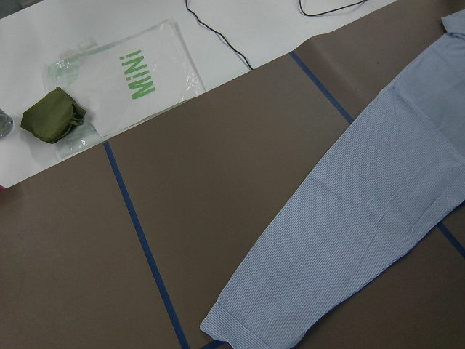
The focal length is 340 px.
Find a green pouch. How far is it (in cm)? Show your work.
Pixel: (51, 119)
Endpoints: (32, 134), (74, 101)
Size in the image = √((74 - 32)² + (134 - 101)²) = 53 px
True size ≈ 11.4 cm
Depth = focal length × true size / size in the image = 340 × 11.4 / 53 = 73.1 cm
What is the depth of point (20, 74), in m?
0.89
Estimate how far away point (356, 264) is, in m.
0.48
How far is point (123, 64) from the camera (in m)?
0.86
